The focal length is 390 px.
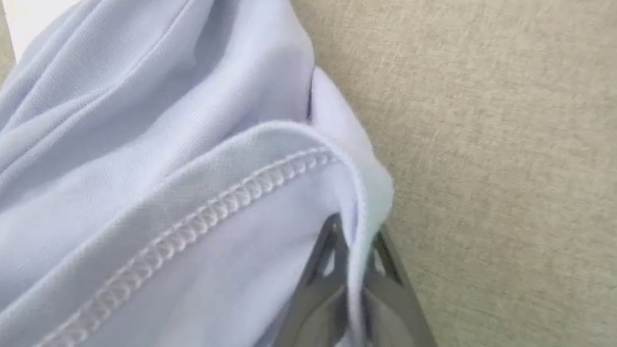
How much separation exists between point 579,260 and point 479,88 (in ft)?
0.28

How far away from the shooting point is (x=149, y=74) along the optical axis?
169mm

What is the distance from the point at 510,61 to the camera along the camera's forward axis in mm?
178

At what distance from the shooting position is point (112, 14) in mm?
176

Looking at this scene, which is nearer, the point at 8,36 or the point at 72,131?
the point at 72,131

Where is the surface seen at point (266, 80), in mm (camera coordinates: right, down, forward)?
(-16, -37, 160)

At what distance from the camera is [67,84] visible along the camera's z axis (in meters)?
0.17

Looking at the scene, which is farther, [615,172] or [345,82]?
[345,82]

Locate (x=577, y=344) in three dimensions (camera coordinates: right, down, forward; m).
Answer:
(0.095, 0.061, 0.128)

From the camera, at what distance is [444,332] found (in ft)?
0.47

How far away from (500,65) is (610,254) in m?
0.10

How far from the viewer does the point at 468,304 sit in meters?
0.14

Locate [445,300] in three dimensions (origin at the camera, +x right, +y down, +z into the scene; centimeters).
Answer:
(5.3, 4.9, 14.7)

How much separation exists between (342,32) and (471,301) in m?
0.15

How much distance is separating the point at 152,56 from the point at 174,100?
20mm

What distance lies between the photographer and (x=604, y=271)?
0.439 ft

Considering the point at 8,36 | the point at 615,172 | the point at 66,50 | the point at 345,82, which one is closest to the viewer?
the point at 615,172

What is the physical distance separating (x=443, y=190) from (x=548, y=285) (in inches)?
2.12

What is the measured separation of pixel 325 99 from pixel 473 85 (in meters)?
0.07

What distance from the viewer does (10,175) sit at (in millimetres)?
151

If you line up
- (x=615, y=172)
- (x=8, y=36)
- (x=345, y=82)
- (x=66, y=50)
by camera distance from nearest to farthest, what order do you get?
(x=615, y=172)
(x=66, y=50)
(x=345, y=82)
(x=8, y=36)

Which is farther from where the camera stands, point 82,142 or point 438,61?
point 438,61

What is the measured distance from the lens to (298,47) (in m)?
0.17
